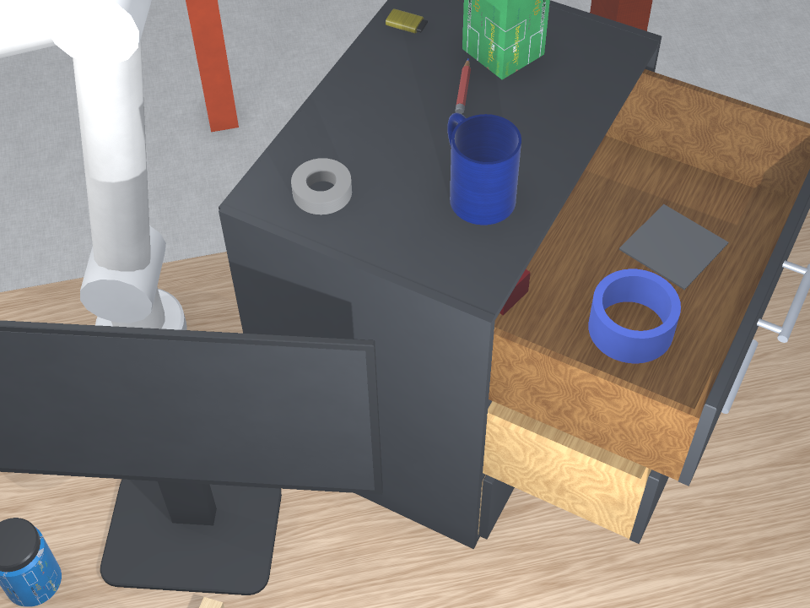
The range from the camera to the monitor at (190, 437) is 1.41 m.
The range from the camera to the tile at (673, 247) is 1.45 m.
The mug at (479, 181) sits 1.22 m from the camera.
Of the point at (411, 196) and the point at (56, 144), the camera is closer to the point at (411, 196).
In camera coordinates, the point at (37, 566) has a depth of 1.49 m.
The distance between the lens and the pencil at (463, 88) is 1.38 m.
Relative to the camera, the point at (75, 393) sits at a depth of 1.35 m.
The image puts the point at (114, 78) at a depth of 1.35 m.
